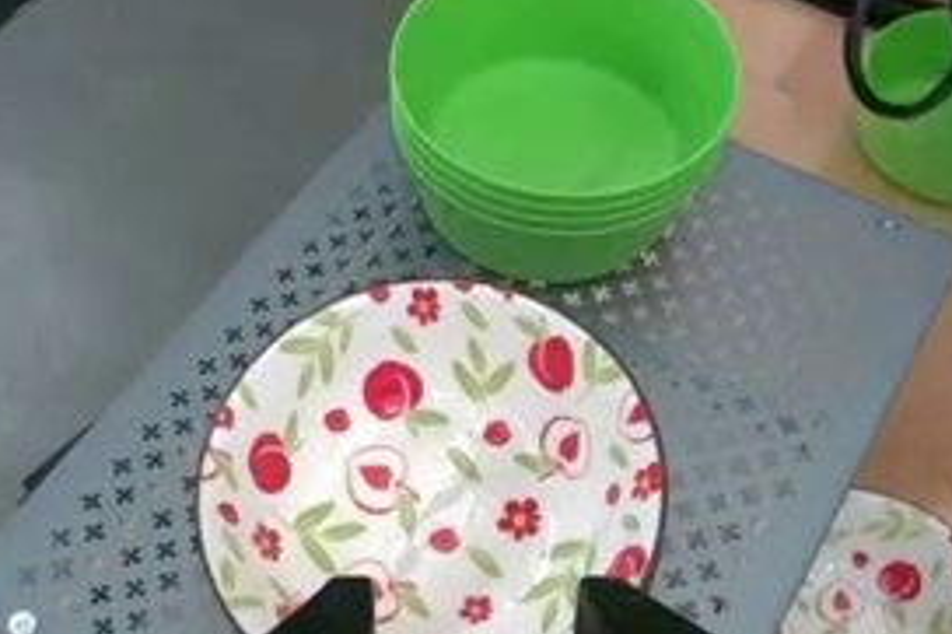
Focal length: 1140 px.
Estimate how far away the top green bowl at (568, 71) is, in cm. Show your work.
True size: about 12.4 cm
Opposite edges: (390, 75), (740, 75)
Apparent size = 740 - 390 = 350 px
Depth = focal length * true size / apparent size = 1140 * 12.4 / 350 = 40.4 cm
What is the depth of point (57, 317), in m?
1.64
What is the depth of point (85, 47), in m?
1.92
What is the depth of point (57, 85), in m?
1.88
